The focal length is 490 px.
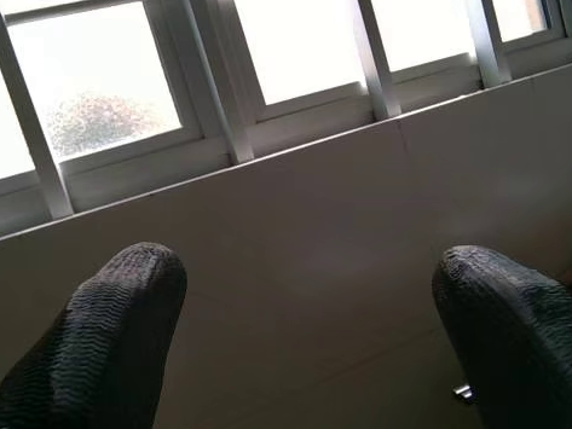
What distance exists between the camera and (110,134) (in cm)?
51.3

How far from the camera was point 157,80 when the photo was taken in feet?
1.715

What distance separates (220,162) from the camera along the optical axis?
53.9 cm

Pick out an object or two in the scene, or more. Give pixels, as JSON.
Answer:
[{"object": "window", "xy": [288, 30]}]

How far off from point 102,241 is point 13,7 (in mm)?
252

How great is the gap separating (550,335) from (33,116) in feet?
1.577

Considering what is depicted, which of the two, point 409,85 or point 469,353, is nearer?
point 469,353

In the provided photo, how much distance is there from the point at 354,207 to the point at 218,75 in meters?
0.197

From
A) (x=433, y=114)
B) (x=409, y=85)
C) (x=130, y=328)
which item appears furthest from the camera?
(x=409, y=85)

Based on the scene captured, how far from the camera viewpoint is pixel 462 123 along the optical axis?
0.549 meters

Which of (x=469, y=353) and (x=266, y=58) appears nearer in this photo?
(x=469, y=353)

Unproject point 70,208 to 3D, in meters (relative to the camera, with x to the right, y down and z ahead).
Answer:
(-0.206, -0.006, 0.465)

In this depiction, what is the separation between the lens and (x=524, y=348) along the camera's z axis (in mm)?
71

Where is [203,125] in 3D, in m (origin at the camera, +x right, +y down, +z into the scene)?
(-0.090, -0.098, 0.534)

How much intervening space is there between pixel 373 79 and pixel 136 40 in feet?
0.891

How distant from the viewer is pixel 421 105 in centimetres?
62.7

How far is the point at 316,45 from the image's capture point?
58.6 cm

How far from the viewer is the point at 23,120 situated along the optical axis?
447mm
